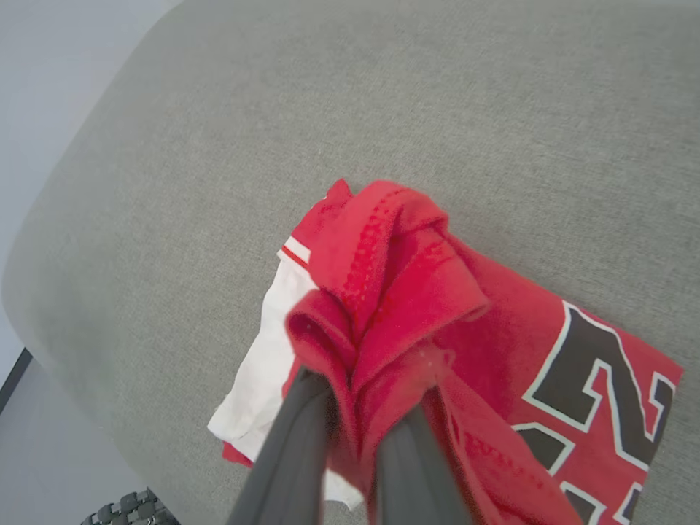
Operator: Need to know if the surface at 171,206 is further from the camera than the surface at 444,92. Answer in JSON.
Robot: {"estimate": true}
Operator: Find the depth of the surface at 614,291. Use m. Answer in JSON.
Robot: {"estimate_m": 0.185}
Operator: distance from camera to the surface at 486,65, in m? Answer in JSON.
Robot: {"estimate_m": 0.264}
